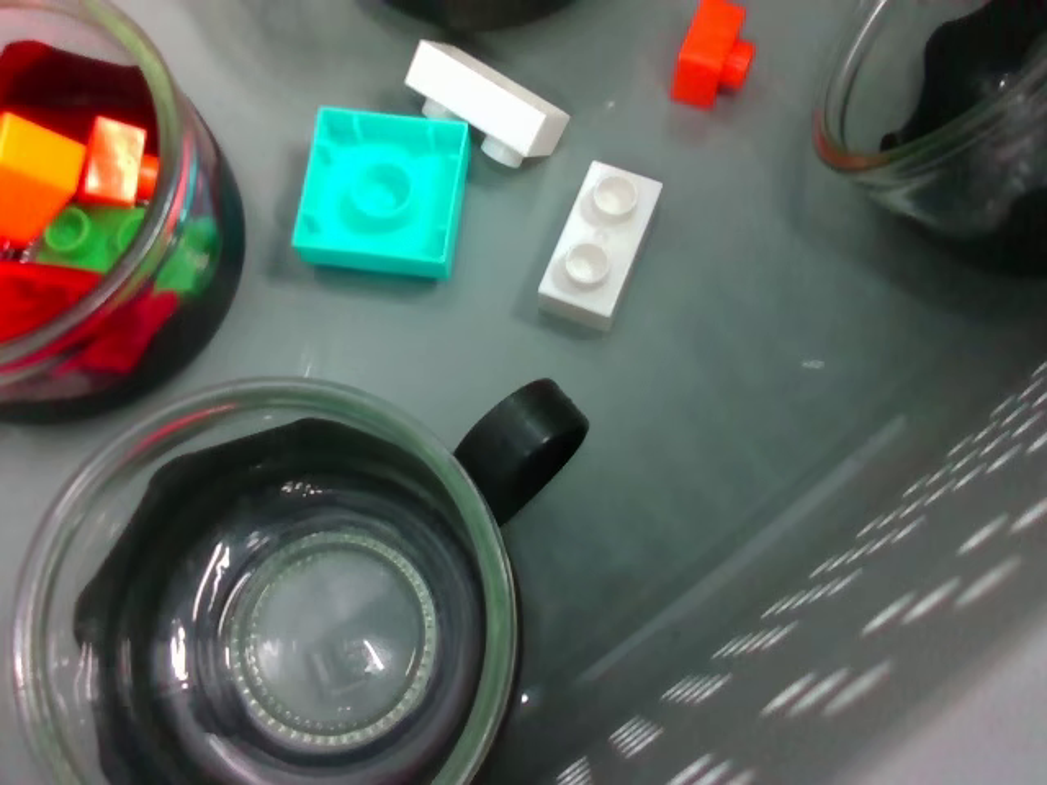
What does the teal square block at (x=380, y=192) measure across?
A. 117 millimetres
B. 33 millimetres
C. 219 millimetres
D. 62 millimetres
B.
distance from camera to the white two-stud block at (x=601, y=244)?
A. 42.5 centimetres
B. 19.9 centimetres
B.
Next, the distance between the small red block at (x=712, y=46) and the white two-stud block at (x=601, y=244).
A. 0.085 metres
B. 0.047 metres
B.
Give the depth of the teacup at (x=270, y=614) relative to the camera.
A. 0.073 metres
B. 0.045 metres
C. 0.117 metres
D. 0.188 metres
D.
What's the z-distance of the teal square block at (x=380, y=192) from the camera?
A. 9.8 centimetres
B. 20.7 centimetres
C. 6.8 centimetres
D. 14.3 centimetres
B.
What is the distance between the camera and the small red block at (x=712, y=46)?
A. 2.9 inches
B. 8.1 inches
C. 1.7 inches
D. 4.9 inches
B.
